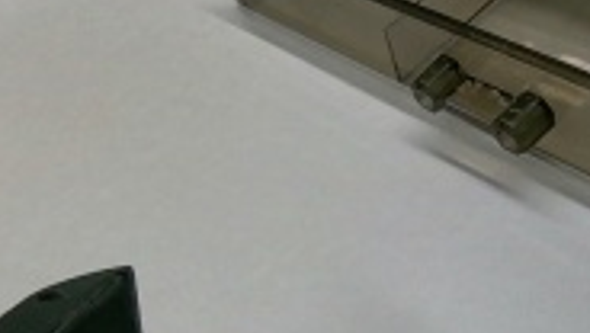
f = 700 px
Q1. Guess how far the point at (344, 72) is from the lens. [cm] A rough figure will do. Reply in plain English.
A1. Seen from the camera, the point at (344, 72) lies at a depth of 21 centimetres.

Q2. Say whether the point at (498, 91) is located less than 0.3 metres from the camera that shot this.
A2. yes

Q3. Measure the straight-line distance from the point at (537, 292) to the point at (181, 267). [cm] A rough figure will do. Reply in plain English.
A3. As the crow flies, the point at (537, 292) to the point at (181, 267) is 8 centimetres.

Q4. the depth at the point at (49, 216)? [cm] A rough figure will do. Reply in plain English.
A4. The point at (49, 216) lies at roughly 20 centimetres from the camera.

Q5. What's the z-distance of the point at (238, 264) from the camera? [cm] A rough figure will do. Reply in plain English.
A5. The point at (238, 264) lies at roughly 17 centimetres from the camera.

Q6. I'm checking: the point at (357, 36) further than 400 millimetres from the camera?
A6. no

